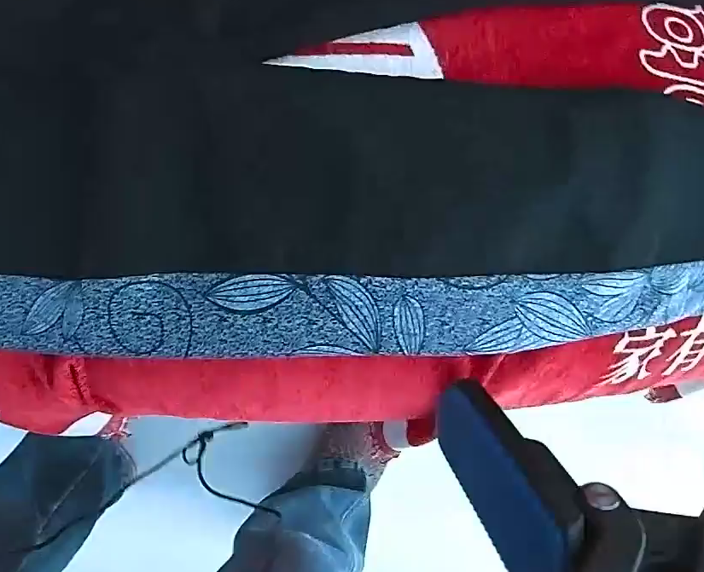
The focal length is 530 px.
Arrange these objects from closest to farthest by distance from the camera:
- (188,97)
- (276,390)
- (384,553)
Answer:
1. (188,97)
2. (276,390)
3. (384,553)

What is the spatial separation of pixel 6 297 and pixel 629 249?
410 millimetres

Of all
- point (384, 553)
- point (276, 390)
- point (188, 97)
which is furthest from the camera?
point (384, 553)

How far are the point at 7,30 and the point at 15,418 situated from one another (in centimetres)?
29.9

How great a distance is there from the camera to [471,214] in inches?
12.15

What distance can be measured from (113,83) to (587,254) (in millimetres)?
319

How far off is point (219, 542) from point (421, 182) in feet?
2.47

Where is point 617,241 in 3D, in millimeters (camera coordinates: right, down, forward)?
(183, -25, 325)

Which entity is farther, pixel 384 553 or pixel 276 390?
pixel 384 553

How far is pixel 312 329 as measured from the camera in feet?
1.02

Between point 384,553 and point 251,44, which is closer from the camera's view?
point 251,44

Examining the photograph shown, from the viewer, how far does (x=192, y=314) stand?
0.30 meters

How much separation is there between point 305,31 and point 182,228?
14.8 centimetres

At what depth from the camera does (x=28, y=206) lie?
10.79 inches

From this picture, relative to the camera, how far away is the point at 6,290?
27.6cm

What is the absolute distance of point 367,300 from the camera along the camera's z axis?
0.31m

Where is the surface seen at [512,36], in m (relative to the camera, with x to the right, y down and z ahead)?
(0.121, -0.167, 0.328)

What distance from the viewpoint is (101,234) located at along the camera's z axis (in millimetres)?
282

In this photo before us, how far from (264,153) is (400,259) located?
0.10 m

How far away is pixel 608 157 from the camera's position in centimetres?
31.9

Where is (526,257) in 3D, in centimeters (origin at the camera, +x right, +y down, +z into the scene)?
(10.9, -1.6, 31.7)

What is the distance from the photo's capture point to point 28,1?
11.43 inches
